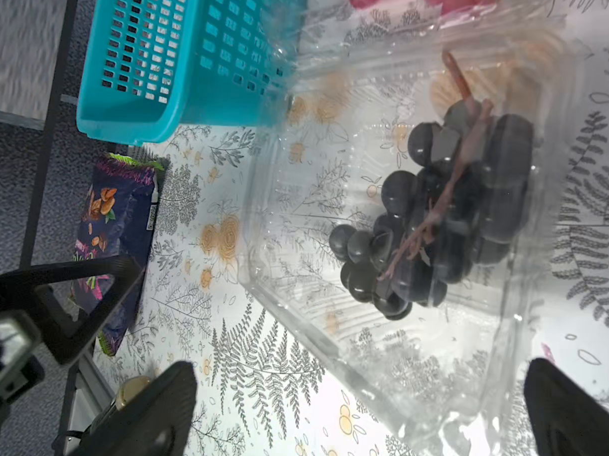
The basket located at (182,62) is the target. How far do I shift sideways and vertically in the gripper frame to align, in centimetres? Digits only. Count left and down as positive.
[10.6, -6.0]

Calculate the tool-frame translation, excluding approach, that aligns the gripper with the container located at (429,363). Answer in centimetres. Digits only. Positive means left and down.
[-4.2, 8.3]

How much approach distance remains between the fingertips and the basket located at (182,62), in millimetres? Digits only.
149

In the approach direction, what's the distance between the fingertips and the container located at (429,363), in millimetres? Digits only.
69

